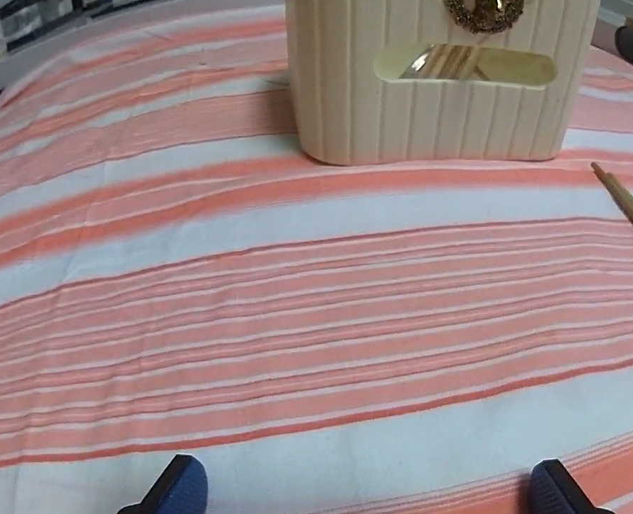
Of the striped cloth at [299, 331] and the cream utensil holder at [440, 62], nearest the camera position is the striped cloth.
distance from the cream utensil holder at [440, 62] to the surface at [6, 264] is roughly 23.7 cm
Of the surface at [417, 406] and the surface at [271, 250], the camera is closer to the surface at [417, 406].
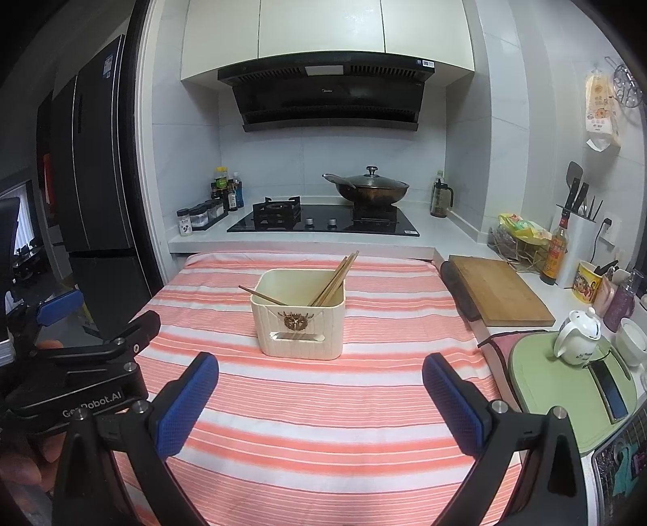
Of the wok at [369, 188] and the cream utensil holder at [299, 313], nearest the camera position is the cream utensil holder.
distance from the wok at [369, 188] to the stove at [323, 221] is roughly 24.0 cm
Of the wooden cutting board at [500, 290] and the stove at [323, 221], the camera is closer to the wooden cutting board.
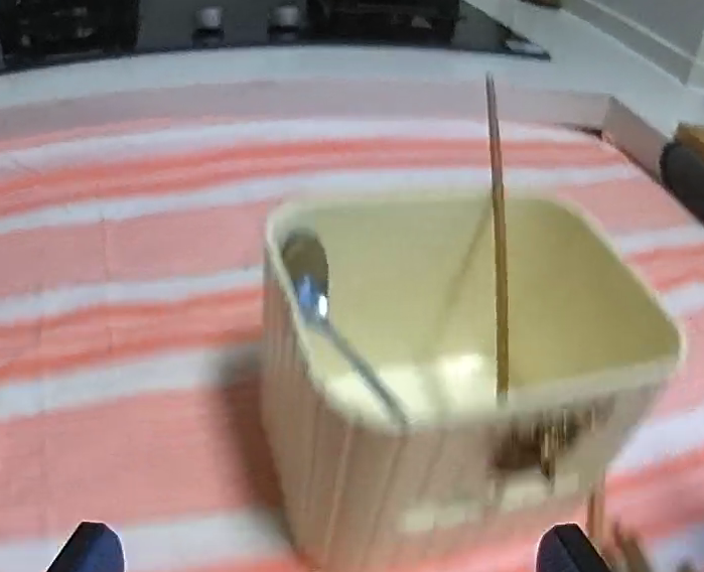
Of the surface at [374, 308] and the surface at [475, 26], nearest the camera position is the surface at [374, 308].
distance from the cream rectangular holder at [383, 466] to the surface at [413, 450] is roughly 1.2 cm
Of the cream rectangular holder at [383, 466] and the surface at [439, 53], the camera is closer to the cream rectangular holder at [383, 466].
